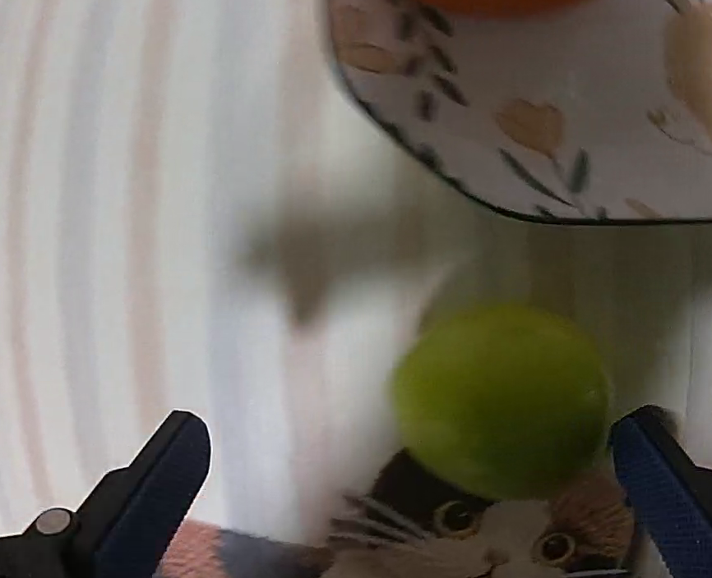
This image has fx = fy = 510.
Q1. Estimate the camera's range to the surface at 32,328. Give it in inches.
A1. 7.6 in

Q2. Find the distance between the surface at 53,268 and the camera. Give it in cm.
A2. 18.8 cm

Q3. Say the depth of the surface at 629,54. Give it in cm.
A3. 13.5 cm

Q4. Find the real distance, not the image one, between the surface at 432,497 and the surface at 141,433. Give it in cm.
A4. 11.4 cm

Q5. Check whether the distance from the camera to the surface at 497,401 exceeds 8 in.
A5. no

